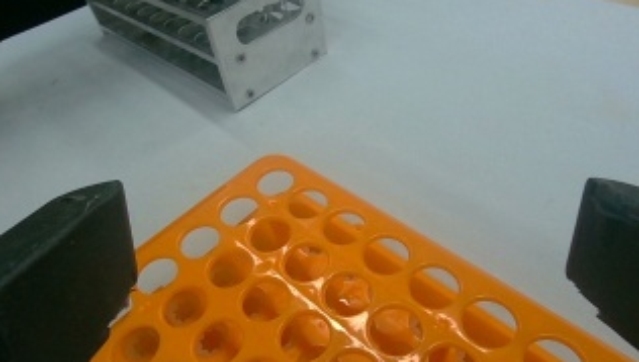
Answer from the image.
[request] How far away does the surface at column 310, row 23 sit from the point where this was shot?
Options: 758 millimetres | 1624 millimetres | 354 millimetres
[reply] 354 millimetres
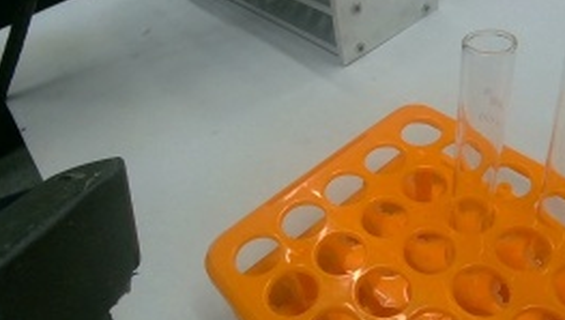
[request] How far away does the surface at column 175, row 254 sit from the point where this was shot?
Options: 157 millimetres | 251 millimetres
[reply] 251 millimetres
